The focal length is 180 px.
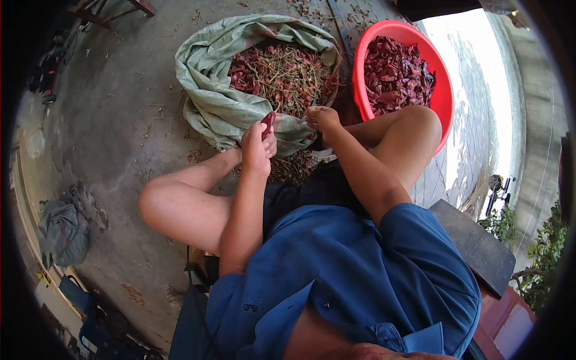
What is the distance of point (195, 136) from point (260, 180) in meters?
0.51

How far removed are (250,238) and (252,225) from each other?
2.8 cm

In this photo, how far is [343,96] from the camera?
2.439ft

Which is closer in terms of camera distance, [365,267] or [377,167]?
[365,267]

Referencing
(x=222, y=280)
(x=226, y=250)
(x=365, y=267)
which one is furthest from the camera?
(x=226, y=250)

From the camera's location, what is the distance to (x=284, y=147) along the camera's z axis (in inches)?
25.19

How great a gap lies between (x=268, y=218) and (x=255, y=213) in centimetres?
5.9

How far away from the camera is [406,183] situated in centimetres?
39.3

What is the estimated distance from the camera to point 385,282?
7.01 inches

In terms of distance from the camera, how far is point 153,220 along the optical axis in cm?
30.1

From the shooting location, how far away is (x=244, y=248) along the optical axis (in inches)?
14.10

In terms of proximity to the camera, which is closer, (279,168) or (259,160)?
(259,160)

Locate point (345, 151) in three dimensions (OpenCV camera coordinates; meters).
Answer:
(0.121, -0.060, 0.405)

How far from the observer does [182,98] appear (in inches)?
25.13

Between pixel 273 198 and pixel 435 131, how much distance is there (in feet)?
1.53

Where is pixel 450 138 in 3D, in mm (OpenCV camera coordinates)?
(1293, -329, 1060)

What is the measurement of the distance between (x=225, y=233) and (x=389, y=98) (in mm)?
759

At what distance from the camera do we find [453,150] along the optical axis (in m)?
1.12

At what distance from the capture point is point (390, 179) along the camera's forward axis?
0.34m

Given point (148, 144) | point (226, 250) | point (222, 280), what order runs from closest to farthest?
1. point (222, 280)
2. point (226, 250)
3. point (148, 144)

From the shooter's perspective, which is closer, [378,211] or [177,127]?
[378,211]

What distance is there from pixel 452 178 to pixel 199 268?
1.96 meters

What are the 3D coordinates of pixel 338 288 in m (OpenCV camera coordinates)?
(0.058, 0.139, 0.196)
